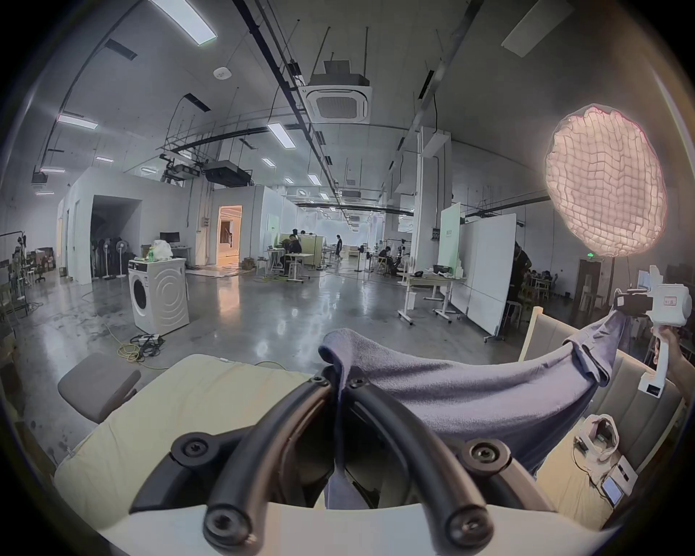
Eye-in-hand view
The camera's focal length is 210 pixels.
- How far is the surface at column 281, row 143 located from the surface at column 491, row 288? Roughly is fine.
- Straight line: 5.1 metres.
- Compute the depth of the surface at column 484, row 332 in camera coordinates. Roughly is fine.
- I'd say 2.7 metres.
- How much depth separates the surface at column 491, row 288 from the surface at column 227, row 248? Roughly is fine.
- The surface at column 227, row 248 is farther by 4.1 metres.
